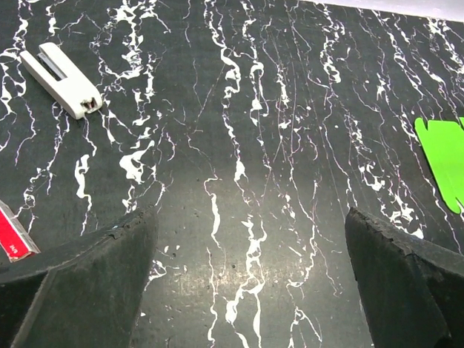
The span of the white stapler at pixel (75, 92) along its longest direction is 9.6 cm.
In reality, the white stapler at pixel (75, 92) is 4.2 cm wide.
The depth of the white stapler at pixel (75, 92) is 36.2 cm.
